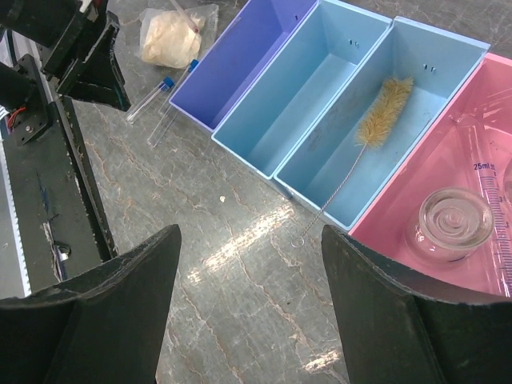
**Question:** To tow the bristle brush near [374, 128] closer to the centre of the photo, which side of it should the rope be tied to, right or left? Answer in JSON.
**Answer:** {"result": "left"}

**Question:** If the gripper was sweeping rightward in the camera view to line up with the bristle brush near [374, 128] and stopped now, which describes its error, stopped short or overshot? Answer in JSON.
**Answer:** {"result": "stopped short"}

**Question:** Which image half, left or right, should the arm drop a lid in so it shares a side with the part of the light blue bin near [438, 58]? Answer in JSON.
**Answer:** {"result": "right"}

